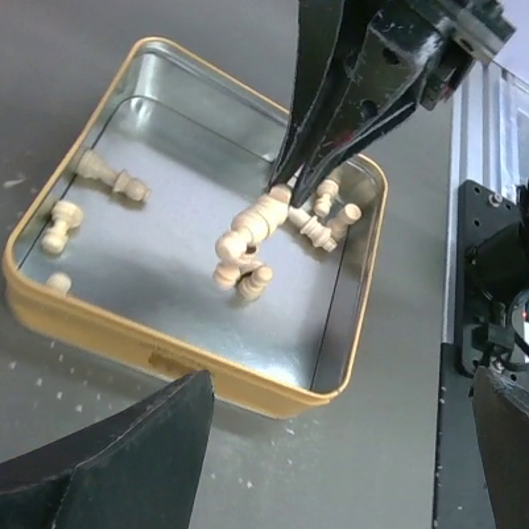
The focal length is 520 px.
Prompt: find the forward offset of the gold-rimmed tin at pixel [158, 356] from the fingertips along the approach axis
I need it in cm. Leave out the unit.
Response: 7.4

